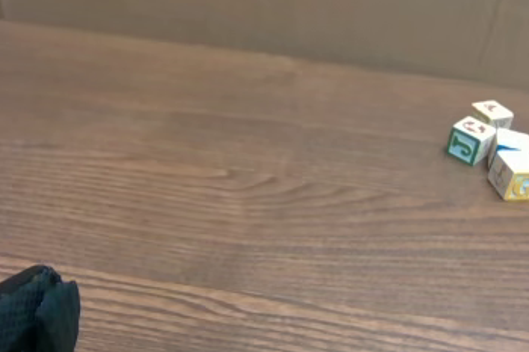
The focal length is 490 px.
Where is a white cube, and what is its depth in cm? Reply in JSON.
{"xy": [494, 114], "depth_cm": 47.6}
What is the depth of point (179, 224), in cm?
34.5
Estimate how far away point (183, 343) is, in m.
0.27
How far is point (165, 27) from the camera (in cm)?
65.0
